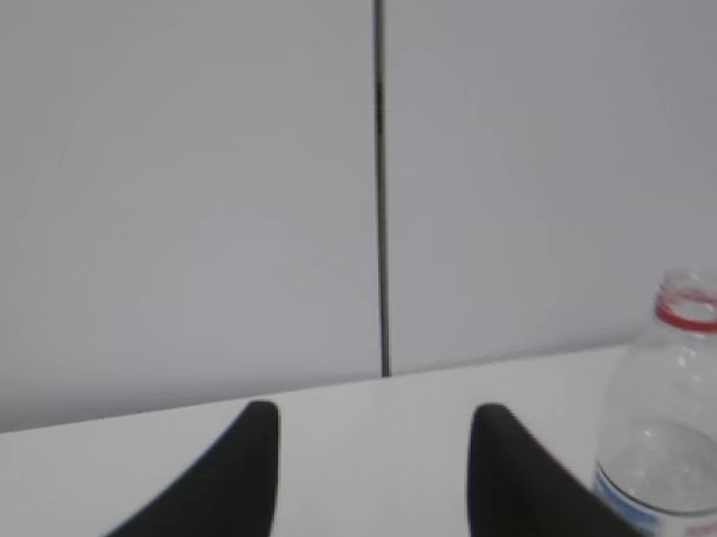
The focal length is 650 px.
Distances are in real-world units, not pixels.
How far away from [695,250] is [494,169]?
0.740 ft

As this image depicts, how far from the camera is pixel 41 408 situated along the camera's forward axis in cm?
59.1

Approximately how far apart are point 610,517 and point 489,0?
469 millimetres

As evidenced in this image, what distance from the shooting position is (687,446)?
274 millimetres

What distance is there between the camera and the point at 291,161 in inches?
20.50

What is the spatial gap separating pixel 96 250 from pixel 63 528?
21.0 centimetres

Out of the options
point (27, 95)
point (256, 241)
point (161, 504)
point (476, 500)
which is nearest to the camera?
point (161, 504)

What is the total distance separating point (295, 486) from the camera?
1.553ft

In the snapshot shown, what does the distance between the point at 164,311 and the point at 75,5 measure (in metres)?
0.247

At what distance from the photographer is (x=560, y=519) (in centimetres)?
8.2

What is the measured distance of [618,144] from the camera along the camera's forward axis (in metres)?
0.554

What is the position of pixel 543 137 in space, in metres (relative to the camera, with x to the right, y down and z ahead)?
(0.155, -0.110, 0.540)

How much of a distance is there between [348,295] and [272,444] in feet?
1.540

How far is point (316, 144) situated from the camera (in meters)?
0.517

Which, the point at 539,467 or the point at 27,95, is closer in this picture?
the point at 539,467

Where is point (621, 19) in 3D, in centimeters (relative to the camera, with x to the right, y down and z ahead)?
(20.6, -19.6, 50.7)

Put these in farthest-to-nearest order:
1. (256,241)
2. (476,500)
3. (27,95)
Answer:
1. (256,241)
2. (27,95)
3. (476,500)

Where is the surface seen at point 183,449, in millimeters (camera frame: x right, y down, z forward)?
(-139, 144, 523)

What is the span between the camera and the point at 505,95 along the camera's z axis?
1.702 feet

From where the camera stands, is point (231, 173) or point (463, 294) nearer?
point (231, 173)

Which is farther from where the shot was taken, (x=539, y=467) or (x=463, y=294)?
(x=463, y=294)

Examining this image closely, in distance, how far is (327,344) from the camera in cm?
59.7

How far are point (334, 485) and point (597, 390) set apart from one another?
0.243m
